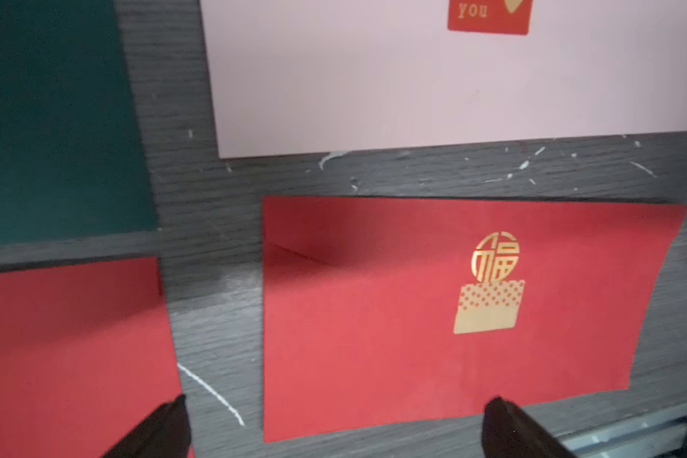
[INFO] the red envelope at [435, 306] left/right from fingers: Right 5.2 centimetres
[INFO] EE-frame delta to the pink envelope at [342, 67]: Right 0.5 centimetres, up 8.5 centimetres, forward 7.1 centimetres
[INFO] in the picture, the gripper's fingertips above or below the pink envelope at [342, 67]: Below
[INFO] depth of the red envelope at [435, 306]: 16.0 centimetres
